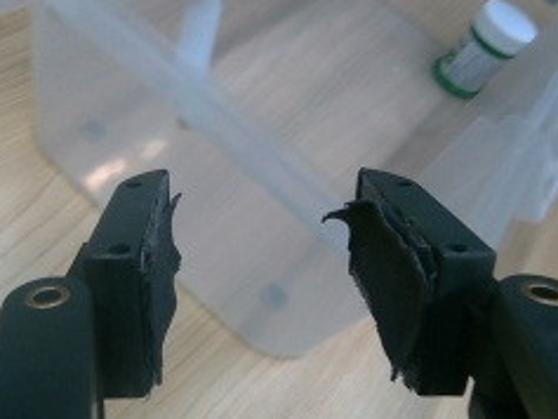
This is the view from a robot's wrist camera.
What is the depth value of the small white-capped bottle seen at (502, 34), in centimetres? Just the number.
32.6
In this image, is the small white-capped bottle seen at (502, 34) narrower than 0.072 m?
Yes
